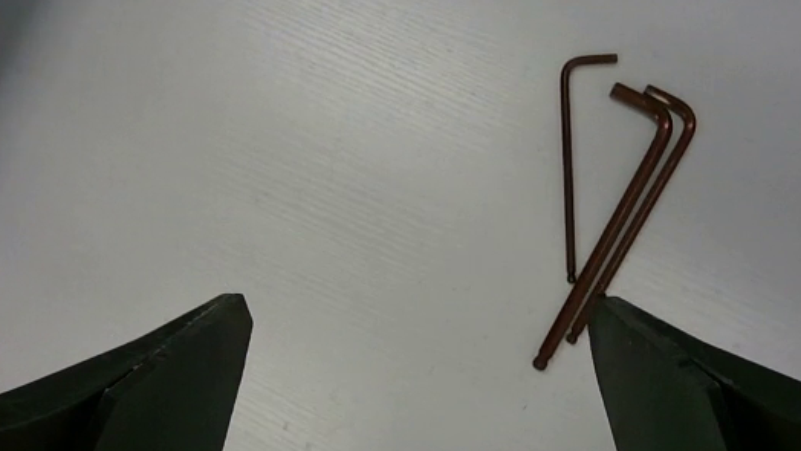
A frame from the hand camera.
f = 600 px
What's the forward offset of the hex key at column 653, row 107 from the fingertips along the tool axis?
17.7 cm

do i go right to grab the hex key at column 653, row 107? Return a boolean.
true

